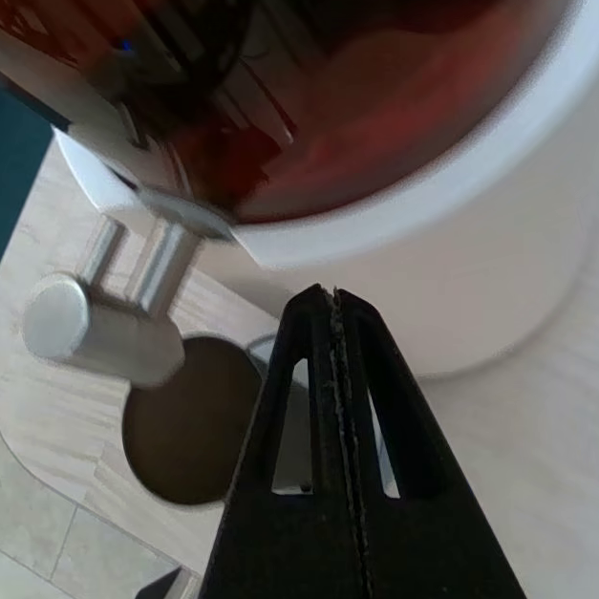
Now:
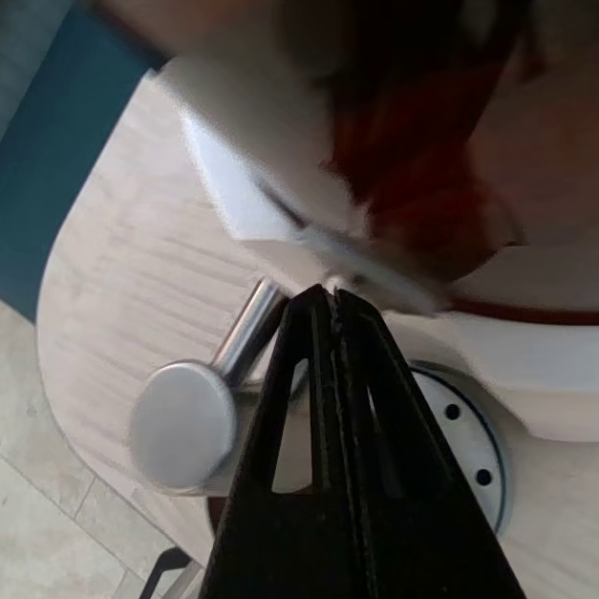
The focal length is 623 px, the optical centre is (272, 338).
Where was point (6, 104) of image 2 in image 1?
out of view
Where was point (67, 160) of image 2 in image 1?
[1, 226]
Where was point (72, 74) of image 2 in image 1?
out of view
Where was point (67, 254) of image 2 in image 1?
[4, 297]
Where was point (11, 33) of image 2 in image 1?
out of view
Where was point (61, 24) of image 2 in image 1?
out of view
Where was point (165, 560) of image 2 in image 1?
out of view
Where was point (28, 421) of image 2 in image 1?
out of view
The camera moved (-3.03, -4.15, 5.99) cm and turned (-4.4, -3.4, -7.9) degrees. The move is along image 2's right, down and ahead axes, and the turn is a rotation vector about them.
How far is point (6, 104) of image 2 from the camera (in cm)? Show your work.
Match in image 1: out of view, so can't triangulate
Estimated depth ≈ 103.6 cm
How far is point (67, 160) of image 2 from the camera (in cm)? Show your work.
Match in image 1: (1, 226)
Lens distortion: small
Without the rotation = (1, 226) rotated by (4.4, 3.4, 7.9) degrees = (60, 145)
Disparity in y = 145 − 160 = -15 px
Pixels from centre = 145 − 338 = -193 px
Depth = (focal length × move down − pixels from centre × move ahead) / disparity = (623 × (-4.15) − (-193) × 5.99) / (-15) = (-2585.45 − (-1156.07)) / (-15) = -1429.38 / (-15) = 95.3 cm
